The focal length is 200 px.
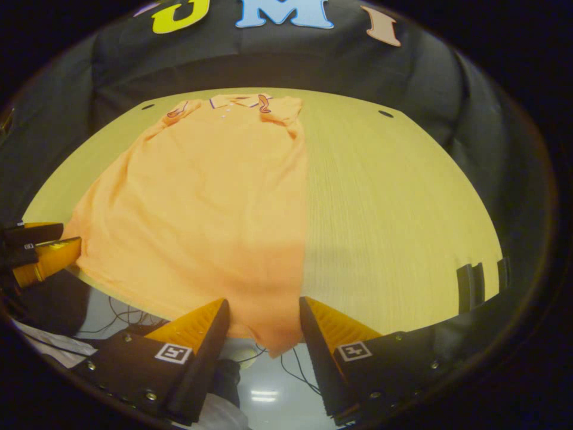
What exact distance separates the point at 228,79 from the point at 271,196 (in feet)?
2.24

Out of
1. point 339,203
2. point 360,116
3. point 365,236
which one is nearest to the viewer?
point 365,236

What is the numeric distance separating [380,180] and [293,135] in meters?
0.17

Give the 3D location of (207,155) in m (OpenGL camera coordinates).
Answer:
(-0.114, 0.101, -0.252)

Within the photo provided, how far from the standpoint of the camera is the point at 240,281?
0.482 ft

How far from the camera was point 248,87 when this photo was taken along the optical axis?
562 mm

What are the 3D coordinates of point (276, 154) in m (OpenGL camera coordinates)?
(-0.013, 0.100, -0.265)

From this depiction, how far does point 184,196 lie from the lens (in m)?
0.20

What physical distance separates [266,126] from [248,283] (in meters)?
0.31

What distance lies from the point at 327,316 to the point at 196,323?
0.08m

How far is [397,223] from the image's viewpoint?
20.5cm

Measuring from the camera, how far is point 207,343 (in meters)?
0.07

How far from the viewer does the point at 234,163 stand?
24.4 centimetres

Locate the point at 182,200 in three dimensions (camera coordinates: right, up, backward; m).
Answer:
(-0.117, 0.019, -0.193)

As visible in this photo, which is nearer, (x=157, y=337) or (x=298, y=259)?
(x=157, y=337)

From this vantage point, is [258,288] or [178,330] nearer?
[178,330]

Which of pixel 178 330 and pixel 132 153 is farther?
pixel 132 153

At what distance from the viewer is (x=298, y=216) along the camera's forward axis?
0.20 meters

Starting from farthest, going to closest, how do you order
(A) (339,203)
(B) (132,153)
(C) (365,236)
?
(B) (132,153) → (A) (339,203) → (C) (365,236)

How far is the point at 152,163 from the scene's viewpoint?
0.748 feet

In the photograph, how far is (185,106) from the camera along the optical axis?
1.166ft

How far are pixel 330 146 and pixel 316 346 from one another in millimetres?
303

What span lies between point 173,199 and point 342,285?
20.7 cm
